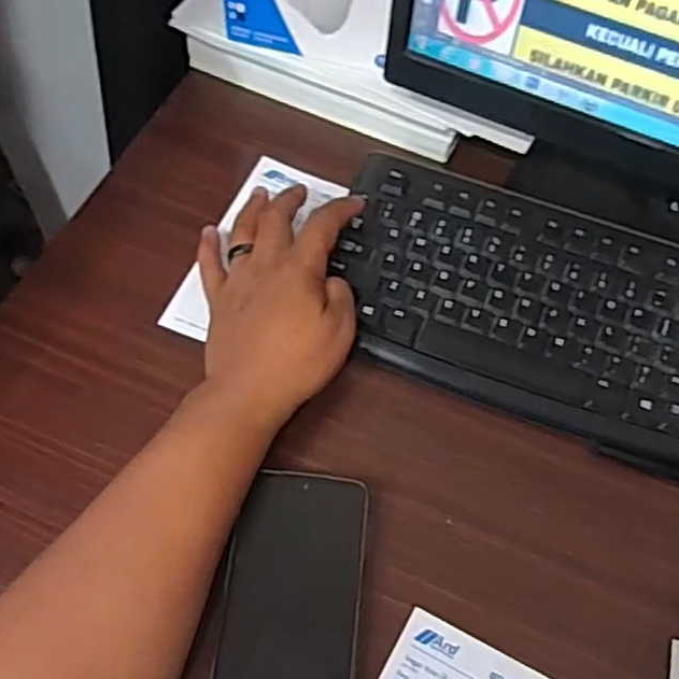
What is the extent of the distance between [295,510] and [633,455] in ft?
0.713

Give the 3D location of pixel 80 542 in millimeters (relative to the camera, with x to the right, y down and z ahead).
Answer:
(-129, 102, 333)

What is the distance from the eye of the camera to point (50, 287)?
1.614 ft

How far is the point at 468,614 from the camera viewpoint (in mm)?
383

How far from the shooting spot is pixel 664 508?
42.3 cm

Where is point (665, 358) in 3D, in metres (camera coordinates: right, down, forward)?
(0.212, 0.016, 0.454)

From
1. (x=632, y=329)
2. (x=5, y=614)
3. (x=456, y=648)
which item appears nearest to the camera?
(x=5, y=614)

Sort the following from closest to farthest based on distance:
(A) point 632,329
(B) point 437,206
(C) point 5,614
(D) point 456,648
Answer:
1. (C) point 5,614
2. (D) point 456,648
3. (A) point 632,329
4. (B) point 437,206

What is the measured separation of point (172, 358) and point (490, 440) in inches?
8.65

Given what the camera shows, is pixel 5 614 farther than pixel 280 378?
No

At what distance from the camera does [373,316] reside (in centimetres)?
47.1

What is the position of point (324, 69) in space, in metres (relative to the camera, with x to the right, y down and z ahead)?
(-0.011, -0.194, 0.566)

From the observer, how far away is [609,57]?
0.435m

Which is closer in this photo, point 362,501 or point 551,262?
point 362,501

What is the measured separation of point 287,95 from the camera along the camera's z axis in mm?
610

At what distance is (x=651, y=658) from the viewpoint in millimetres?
369

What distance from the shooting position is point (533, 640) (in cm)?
37.7

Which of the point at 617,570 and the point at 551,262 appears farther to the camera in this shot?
the point at 551,262

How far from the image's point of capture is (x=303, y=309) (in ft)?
1.367

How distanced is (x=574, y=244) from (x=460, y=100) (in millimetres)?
124

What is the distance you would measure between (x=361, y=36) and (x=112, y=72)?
0.222 m

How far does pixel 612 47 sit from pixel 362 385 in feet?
0.794

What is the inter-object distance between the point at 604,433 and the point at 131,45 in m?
0.464
